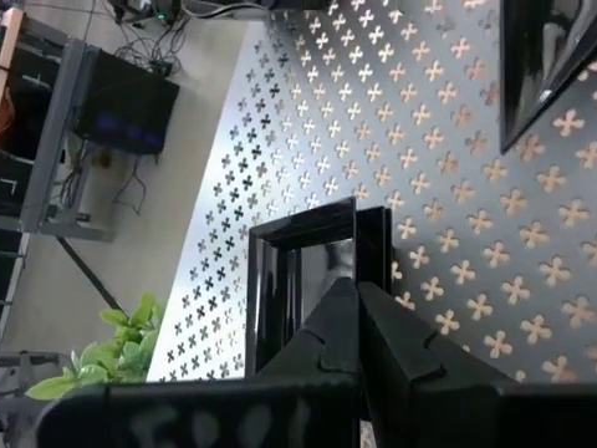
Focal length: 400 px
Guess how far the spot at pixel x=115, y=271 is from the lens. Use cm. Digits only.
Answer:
260.9
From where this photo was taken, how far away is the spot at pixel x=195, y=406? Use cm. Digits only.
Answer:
3.6
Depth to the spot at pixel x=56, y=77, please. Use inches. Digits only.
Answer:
92.3
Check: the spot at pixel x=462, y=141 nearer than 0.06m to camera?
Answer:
no
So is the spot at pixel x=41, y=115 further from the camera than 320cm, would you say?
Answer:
no
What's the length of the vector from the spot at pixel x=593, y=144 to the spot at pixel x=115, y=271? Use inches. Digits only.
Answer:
110.7
